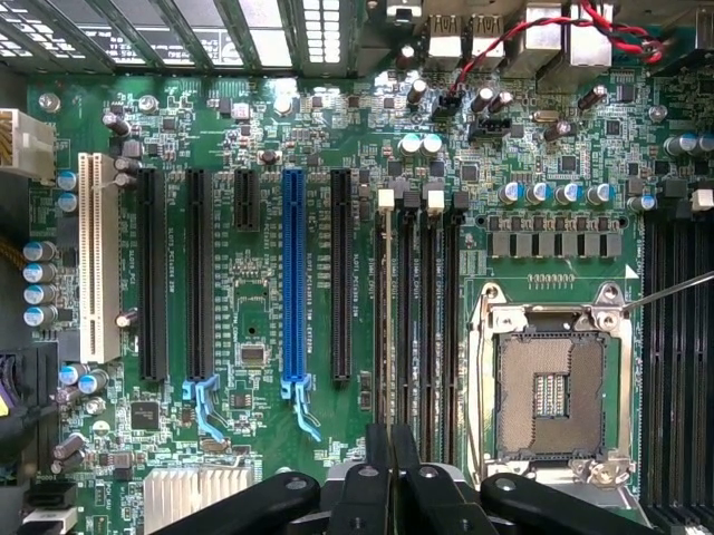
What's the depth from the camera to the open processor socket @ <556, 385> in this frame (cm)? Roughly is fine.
Approx. 20 centimetres.
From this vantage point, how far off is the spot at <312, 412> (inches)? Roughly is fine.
Approx. 8 inches.
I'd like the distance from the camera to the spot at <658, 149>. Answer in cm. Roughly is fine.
Approx. 20 centimetres.
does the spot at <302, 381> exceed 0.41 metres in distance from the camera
No.
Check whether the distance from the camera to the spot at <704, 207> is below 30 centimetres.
Yes.
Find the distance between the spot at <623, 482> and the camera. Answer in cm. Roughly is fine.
Approx. 20 centimetres.
